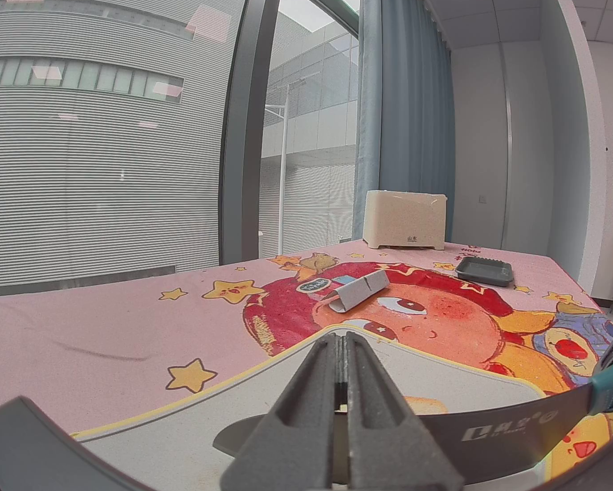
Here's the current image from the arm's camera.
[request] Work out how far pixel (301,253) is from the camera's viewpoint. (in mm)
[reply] Pixel (301,253) sits about 552 mm away.
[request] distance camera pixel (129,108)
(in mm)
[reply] That's 542 mm.
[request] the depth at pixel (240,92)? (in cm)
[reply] 69.0 cm, roughly.
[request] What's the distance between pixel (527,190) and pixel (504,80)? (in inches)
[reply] My estimate is 49.6 in.
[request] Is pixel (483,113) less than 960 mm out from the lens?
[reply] Nope
